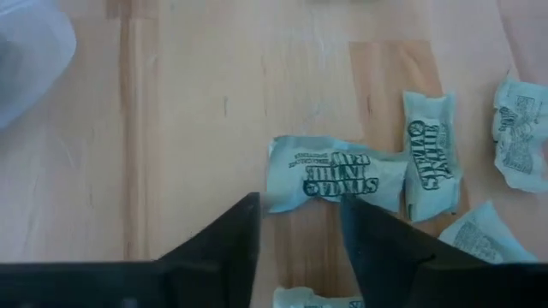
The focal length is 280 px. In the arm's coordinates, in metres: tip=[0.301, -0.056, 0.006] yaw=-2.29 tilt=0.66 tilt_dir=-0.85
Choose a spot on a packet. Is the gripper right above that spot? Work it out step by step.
Packet: pixel (337, 175)
Spot straight below the gripper: (301, 205)
Gap right in the image ≈ 0.014 m
Gap up in the image ≈ 0.012 m
Image right, in the arm's axes = (cos(yaw), sin(yaw)) = (cos(-2.29), sin(-2.29)) = (-0.659, -0.752)
Image up, in the arm's axes = (-sin(yaw), cos(yaw)) = (0.752, -0.659)
Move = gap right * image right + gap up * image up = 0.014 * (-0.659, -0.752) + 0.012 * (0.752, -0.659) = (0.000, -0.018) m
Goal = tip + move = (0.301, -0.056) + (0.000, -0.018) = (0.301, -0.074) m
Length of the move = sqrt(0.000^2 + (-0.018)^2) = 0.018 m
Lined up (within 0.02 m)? 0.018 < 0.02, so yes
